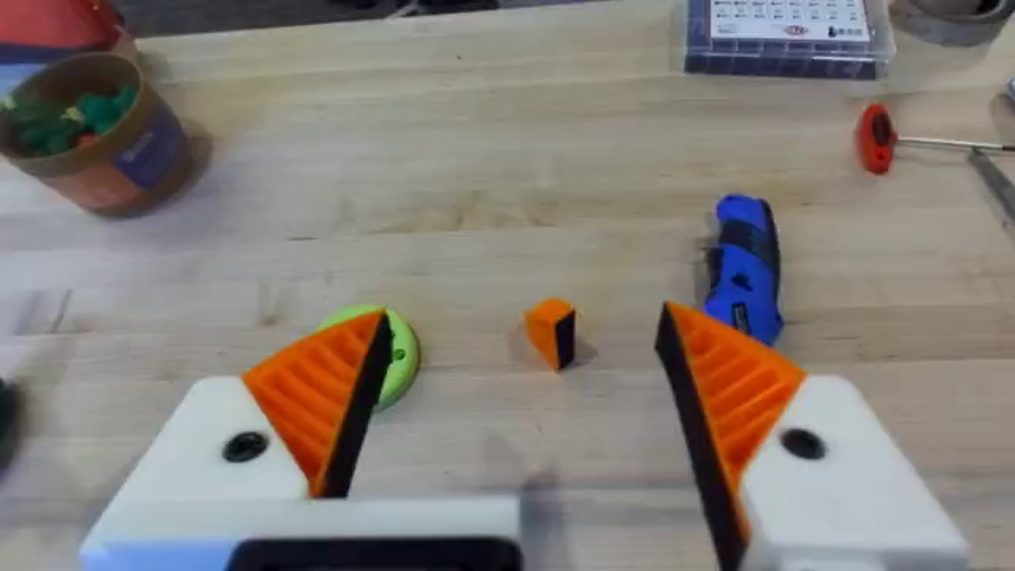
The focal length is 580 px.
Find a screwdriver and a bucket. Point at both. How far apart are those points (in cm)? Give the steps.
Screwdriver: pixel (879, 137), depth ≈ 52.3 cm
Bucket: pixel (121, 173), depth ≈ 52.7 cm
Gap in the image plane ≈ 68.8 cm
Depth gap = 52.7 − 52.3 = 0.4 cm
Distance = √(gap in the image plane² + depth gap²) = √(68.8² + 0.4²) = 68.8 cm
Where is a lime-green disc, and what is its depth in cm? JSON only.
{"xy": [406, 365], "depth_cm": 44.8}
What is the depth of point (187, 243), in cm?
55.4
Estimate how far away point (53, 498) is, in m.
0.442
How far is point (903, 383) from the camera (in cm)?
42.7
